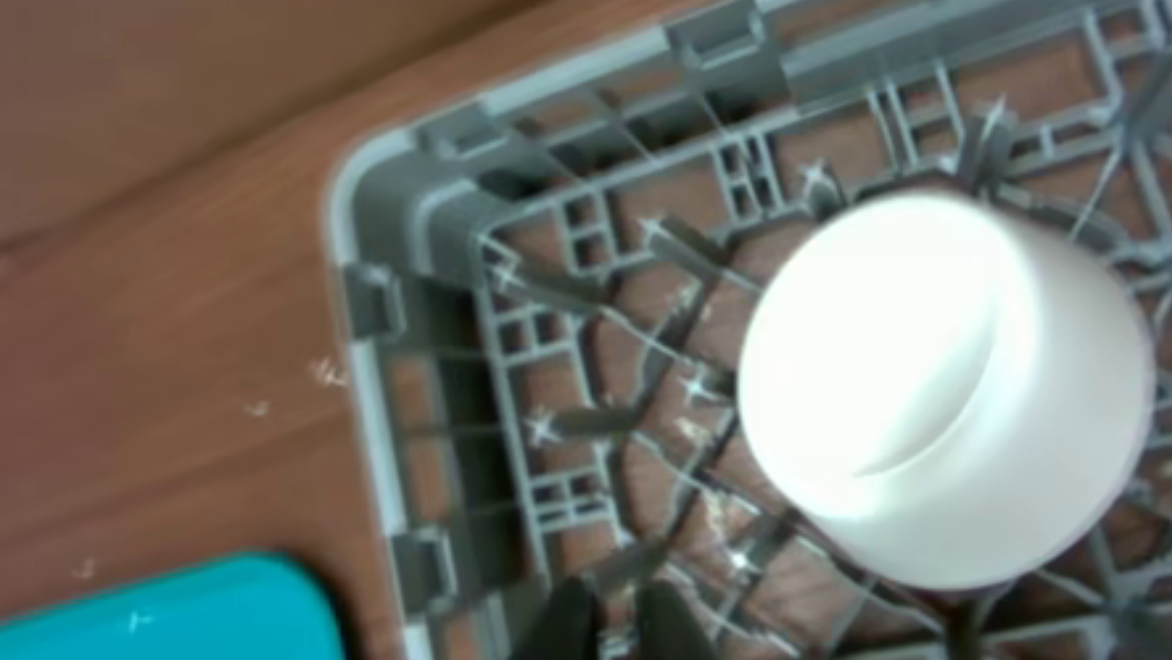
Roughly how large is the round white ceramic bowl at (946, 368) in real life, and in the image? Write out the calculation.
Actual size ~ 11.0 cm
Opposite edges: (800, 246), (1093, 520)
Size in the image = sqrt((1093 - 800)**2 + (520 - 246)**2) = 401 px
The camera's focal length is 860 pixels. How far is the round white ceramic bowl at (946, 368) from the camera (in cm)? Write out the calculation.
Depth = focal length * actual size / size in the image = 860 * 11.0 / 401 = 23.6 cm
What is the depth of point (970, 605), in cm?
30.4
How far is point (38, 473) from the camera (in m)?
0.484
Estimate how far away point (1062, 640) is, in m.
0.293
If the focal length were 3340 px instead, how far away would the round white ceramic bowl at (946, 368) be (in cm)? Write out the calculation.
Depth = focal length * actual size / size in the image = 3340 * 11.0 / 401 = 91.6 cm
